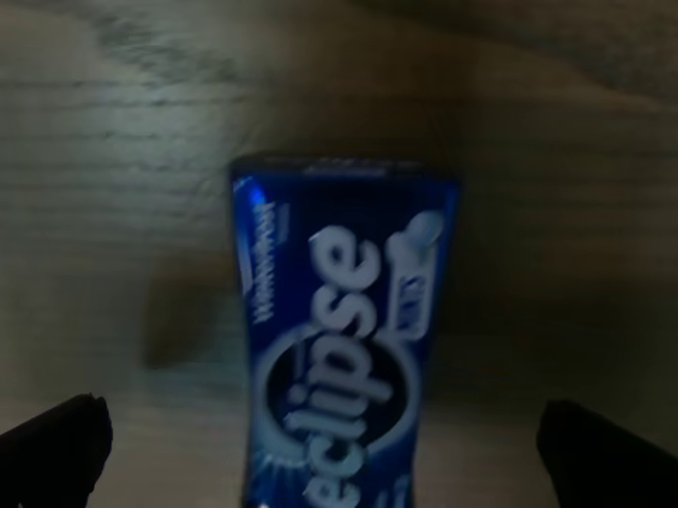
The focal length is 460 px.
how much to move the arm left or right and up or down so it lines up with the blue gum pack
Roughly is fine. 0.00 meters to the right, then 0.03 meters up
what depth is the blue gum pack at
Roughly is fine. 0.08 meters
